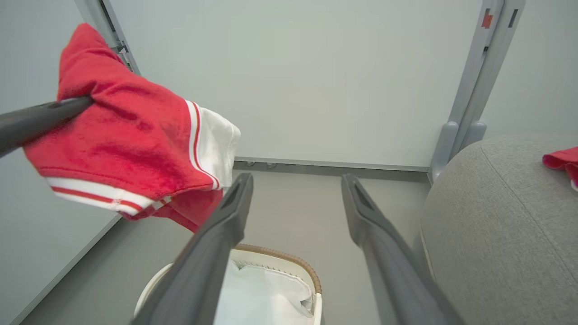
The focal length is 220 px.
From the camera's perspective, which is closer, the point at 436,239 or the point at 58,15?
the point at 436,239

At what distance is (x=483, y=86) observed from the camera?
535 millimetres

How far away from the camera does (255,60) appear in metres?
0.619

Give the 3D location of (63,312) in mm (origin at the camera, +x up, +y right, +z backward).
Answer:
(-382, -569, -522)

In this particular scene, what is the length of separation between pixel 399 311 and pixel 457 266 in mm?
358

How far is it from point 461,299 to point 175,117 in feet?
1.376

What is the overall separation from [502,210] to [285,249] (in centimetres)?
46.8

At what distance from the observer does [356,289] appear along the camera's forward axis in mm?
500

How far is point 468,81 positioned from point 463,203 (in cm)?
38.2

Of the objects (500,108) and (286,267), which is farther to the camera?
(500,108)

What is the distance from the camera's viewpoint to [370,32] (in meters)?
0.521

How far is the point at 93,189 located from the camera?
151 mm

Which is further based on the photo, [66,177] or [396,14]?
[396,14]

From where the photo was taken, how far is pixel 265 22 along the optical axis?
0.554 metres

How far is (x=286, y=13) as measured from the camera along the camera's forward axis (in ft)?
1.744

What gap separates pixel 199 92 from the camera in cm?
72.3

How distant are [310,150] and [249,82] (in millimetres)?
294

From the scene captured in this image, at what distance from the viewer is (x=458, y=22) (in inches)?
18.57

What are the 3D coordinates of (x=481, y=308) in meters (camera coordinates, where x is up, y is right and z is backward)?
(-0.175, 0.230, -0.252)

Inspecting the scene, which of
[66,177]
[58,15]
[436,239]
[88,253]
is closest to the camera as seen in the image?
[66,177]

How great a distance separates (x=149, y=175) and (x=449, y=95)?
677 millimetres

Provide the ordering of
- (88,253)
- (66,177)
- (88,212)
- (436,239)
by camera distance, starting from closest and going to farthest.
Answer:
1. (66,177)
2. (436,239)
3. (88,212)
4. (88,253)

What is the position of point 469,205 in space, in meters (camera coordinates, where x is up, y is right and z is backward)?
(-0.063, 0.263, -0.315)
